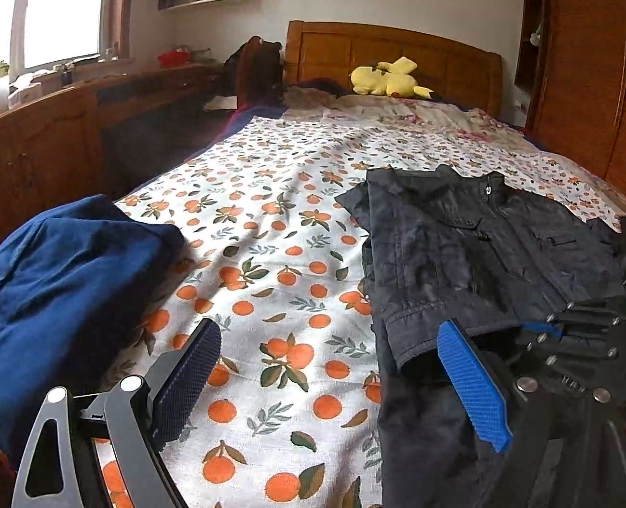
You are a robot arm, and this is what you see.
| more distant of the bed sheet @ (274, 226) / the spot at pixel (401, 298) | The bed sheet @ (274, 226). |
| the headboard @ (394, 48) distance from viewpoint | 152 centimeters. |
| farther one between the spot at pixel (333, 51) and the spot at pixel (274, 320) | The spot at pixel (333, 51). |
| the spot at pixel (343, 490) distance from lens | 14 centimeters. |
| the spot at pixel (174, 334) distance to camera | 24 centimeters. |
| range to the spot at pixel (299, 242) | 39 centimeters. |
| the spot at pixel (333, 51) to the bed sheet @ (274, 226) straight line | 171 centimeters. |
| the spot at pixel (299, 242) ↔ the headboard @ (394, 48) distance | 181 centimeters. |
